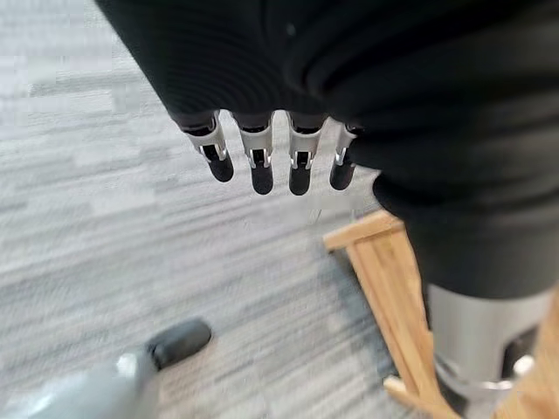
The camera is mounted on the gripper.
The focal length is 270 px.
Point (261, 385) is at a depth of 0.541 meters.
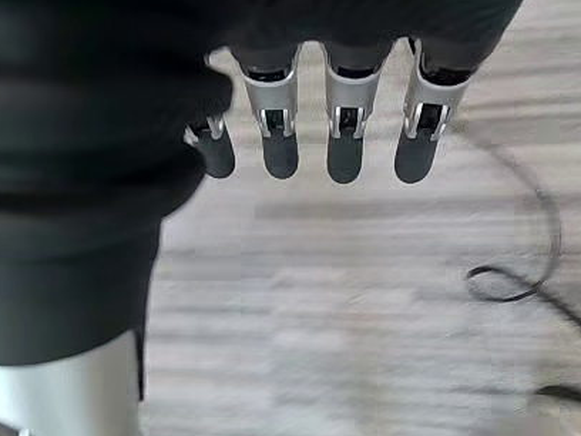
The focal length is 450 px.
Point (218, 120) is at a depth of 0.131 meters.
